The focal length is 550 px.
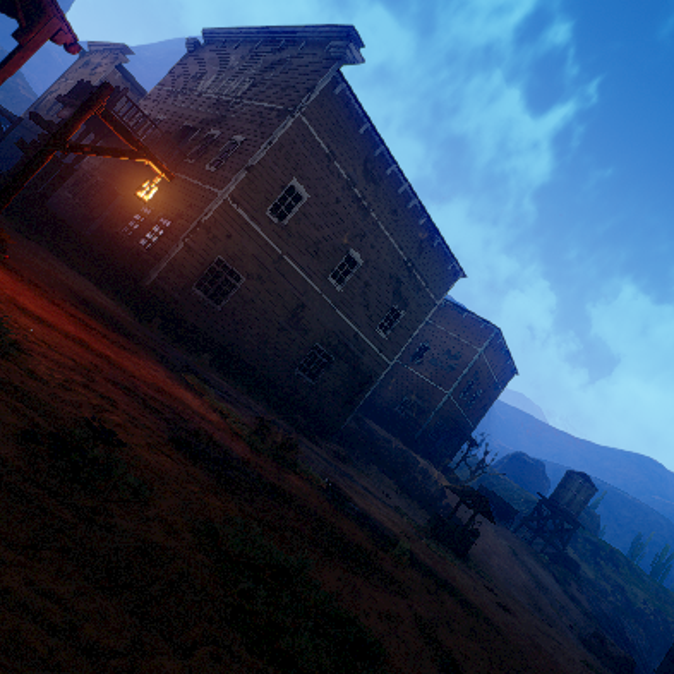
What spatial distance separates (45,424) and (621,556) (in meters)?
58.5

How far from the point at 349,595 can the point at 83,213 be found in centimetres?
2441

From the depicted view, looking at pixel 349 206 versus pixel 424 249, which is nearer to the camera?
pixel 349 206

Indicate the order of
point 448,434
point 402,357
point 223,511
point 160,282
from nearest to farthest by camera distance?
point 223,511
point 160,282
point 402,357
point 448,434

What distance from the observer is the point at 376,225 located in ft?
78.7

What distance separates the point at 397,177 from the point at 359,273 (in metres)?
4.38

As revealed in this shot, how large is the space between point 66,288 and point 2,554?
11580 millimetres

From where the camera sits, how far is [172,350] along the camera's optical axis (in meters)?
17.0

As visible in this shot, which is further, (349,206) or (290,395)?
(290,395)

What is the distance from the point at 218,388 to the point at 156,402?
7516 millimetres

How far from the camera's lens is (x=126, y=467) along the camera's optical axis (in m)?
4.94

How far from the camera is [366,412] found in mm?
41331

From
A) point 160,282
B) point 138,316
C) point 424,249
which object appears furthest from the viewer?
point 424,249

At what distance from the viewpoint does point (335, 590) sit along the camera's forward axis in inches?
217

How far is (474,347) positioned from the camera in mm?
39604

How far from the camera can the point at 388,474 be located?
3022 cm

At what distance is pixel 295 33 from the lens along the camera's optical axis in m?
23.7

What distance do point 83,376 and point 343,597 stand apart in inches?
164

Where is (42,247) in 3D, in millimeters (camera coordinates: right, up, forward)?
(-8804, 2651, 18248)

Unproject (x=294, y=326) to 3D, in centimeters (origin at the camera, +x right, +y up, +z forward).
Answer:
(-168, 39, 2343)

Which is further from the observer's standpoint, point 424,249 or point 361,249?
point 424,249

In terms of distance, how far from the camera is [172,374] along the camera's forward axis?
12623 mm

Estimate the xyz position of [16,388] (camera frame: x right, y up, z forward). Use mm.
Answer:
(-2771, -469, 5238)
